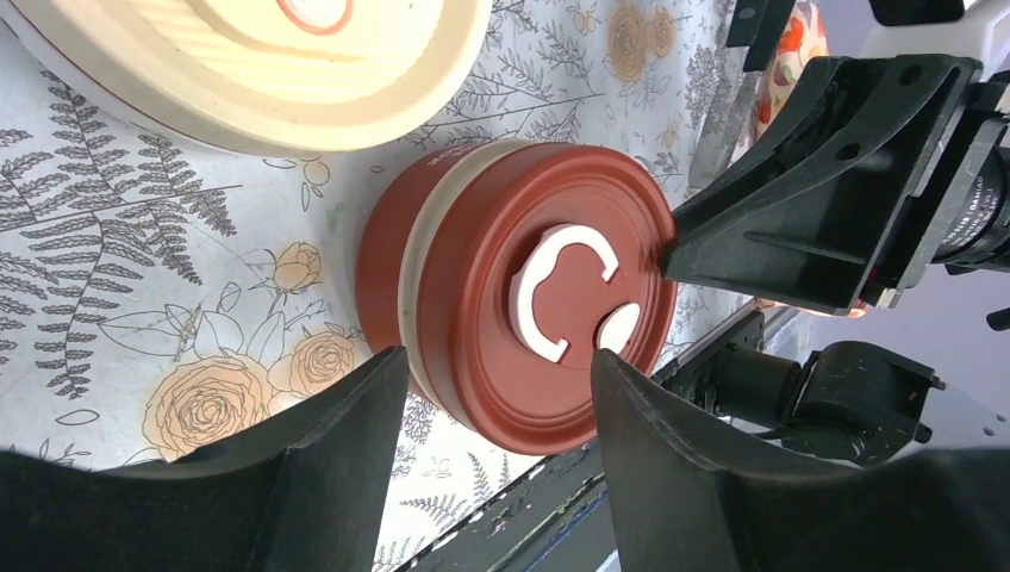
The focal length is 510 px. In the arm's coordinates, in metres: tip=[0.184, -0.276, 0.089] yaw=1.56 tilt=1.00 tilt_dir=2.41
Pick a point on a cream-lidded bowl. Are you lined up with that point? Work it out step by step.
Cream-lidded bowl: pixel (272, 78)
Where the gripper would land if lowered straight down: (472, 347)
Offset right in the picture ≈ -0.052 m
Offset up in the picture ≈ 0.071 m
Picture right, in the arm's axes = (cos(yaw), sin(yaw)) = (cos(1.56), sin(1.56)) = (0.011, 1.000)
Picture up, in the arm's axes = (-sin(yaw), cos(yaw)) = (-1.000, 0.011)
Move = offset right · picture right + offset up · picture up = -0.052 · (0.011, 1.000) + 0.071 · (-1.000, 0.011) = (-0.072, -0.051) m
New position = tip + move = (0.184, -0.276) + (-0.072, -0.051) = (0.112, -0.327) m
Length of the move = √((-0.072)² + (-0.051)²) = 0.088 m
Lined up (within 0.02 m)? 0.088 ≥ 0.02, so no
